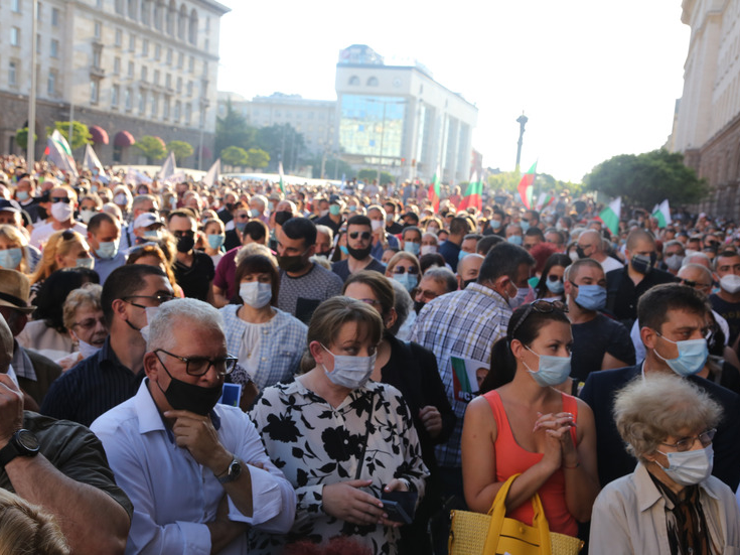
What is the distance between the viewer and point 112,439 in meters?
2.76

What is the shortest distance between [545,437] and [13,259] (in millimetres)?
4662

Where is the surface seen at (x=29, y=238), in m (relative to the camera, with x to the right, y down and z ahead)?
(-3.94, -0.45, 9.50)

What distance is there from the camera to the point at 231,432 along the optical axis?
3055 mm

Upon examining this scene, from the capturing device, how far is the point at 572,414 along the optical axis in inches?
148

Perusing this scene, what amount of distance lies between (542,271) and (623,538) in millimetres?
4983

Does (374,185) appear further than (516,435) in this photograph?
Yes

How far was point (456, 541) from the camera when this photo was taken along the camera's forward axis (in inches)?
134

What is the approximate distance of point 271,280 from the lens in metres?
5.43

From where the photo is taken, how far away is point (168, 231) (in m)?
8.10

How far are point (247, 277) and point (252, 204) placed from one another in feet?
36.3

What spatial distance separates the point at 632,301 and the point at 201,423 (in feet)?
19.3

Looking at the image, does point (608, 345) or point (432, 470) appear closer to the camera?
point (432, 470)

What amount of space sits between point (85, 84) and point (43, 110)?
191 inches

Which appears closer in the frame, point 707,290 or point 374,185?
point 707,290

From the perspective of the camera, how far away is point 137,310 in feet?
13.0

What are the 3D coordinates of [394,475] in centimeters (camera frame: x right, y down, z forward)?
(10, 84, 350)

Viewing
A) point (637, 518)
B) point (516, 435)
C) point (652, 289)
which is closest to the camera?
point (637, 518)

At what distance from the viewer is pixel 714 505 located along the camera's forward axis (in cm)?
317

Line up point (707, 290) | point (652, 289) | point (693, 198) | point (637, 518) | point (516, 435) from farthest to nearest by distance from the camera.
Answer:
point (693, 198) > point (707, 290) > point (652, 289) > point (516, 435) > point (637, 518)

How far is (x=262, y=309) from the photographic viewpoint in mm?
5280

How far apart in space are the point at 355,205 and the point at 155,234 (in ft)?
31.5

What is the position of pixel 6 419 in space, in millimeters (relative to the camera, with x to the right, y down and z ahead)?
(-953, 372, 2153)
